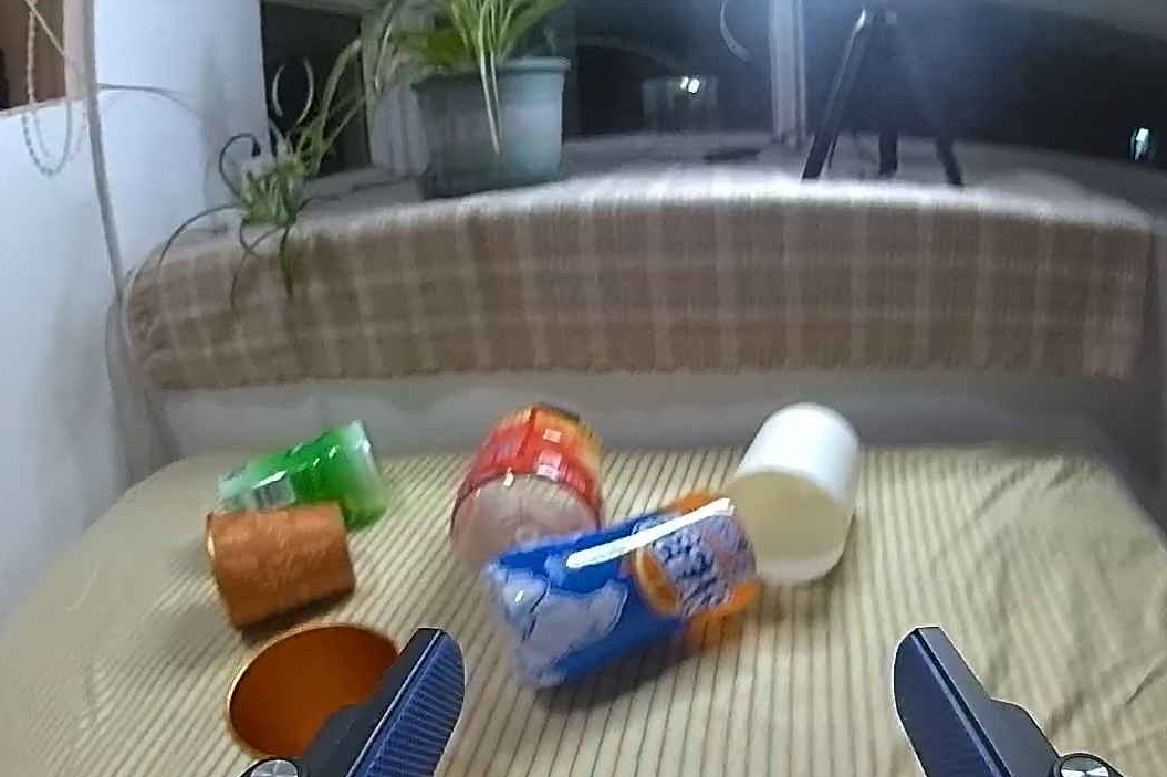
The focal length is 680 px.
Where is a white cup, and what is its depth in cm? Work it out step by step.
Position in the image: (799, 493)
Edges: (723, 487), (854, 502)
Size in pixels = sqrt((854 - 723)**2 + (502 - 487)**2) = 132 px
True size ~ 7.1 cm
Distance from the camera = focal length * true size / size in pixels = 680 * 7.1 / 132 = 36.6 cm
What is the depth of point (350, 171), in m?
1.081
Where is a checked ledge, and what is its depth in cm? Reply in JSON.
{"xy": [635, 283], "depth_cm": 48.4}
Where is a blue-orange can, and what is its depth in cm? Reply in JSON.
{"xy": [618, 589], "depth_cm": 30.0}
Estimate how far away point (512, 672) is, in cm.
32.3
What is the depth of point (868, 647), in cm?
32.8
